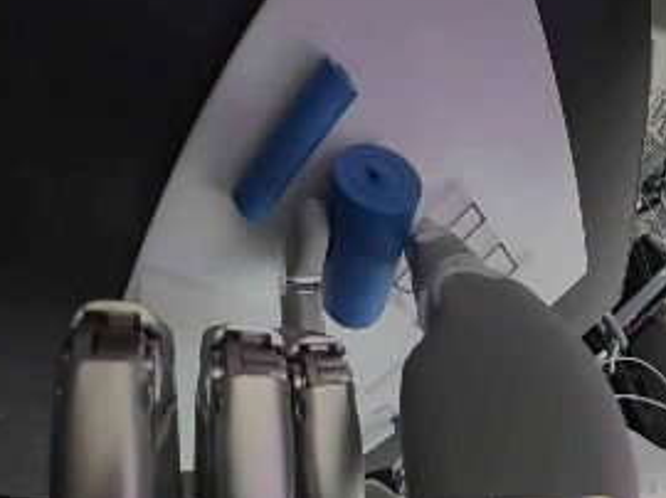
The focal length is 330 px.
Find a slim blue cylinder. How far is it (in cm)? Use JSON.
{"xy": [326, 97], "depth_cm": 8.9}
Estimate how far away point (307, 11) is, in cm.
8.3
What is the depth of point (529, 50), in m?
0.12
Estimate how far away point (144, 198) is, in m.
0.10
